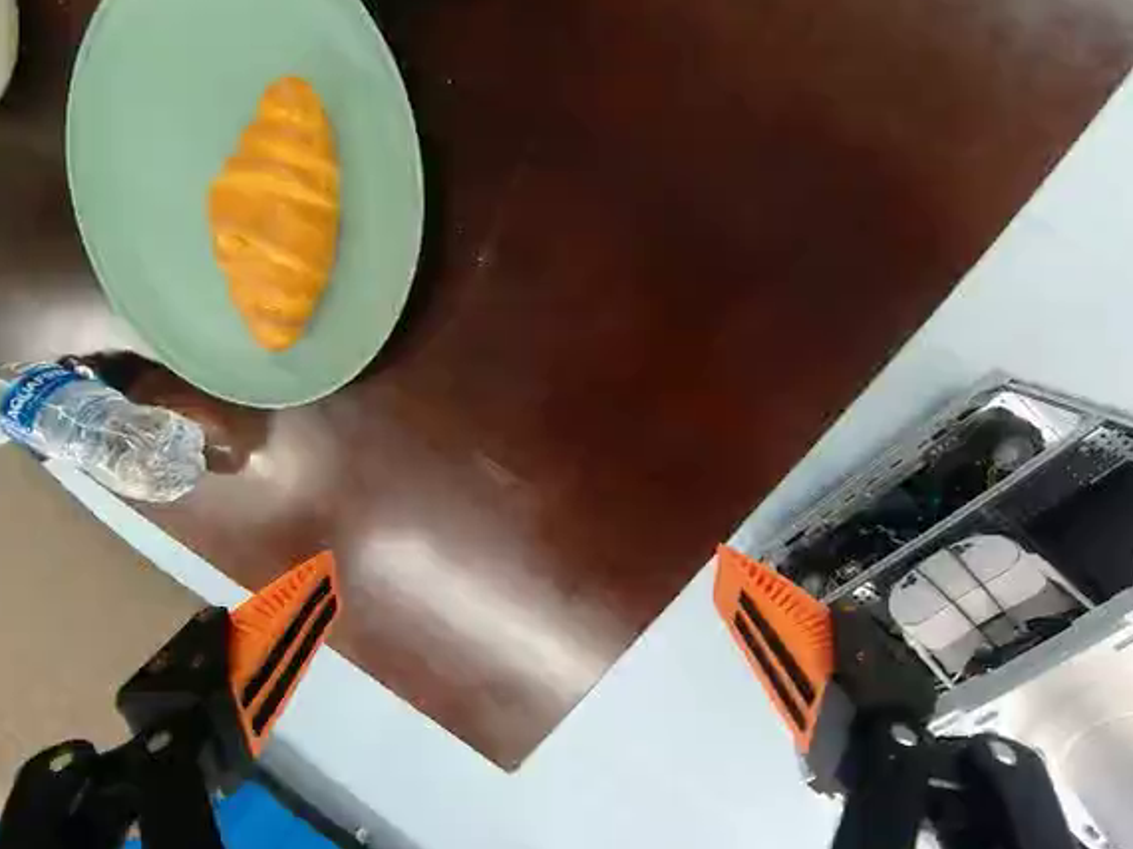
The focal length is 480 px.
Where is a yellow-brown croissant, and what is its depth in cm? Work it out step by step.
Position in the image: (275, 193)
Opposite edges: (209, 214), (336, 214)
Apparent size = 336 - 209 = 127 px
Physical size: about 6.5 cm
Depth = focal length * physical size / apparent size = 480 * 6.5 / 127 = 24.6 cm
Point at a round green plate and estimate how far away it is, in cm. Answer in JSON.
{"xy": [195, 28], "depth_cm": 26.0}
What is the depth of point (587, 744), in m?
1.355
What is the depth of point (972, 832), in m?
0.098
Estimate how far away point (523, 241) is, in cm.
25.8
